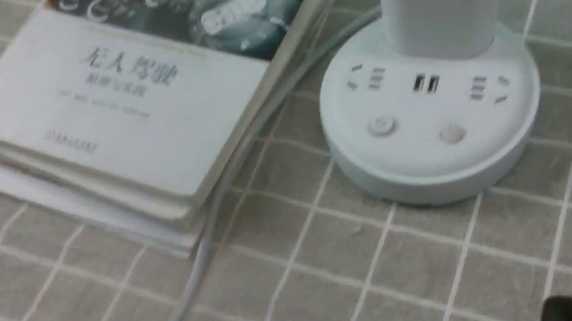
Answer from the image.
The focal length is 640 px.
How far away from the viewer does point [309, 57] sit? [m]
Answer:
Looks like 0.454 m.
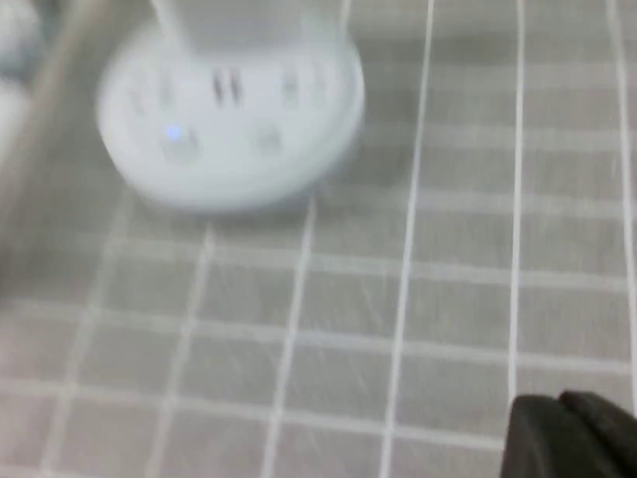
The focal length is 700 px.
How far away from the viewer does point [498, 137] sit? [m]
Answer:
Looks like 0.368 m.
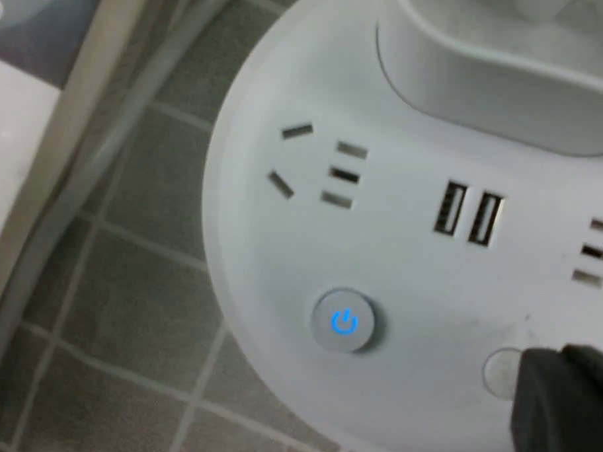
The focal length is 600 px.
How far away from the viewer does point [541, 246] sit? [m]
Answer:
Looks like 0.143 m.
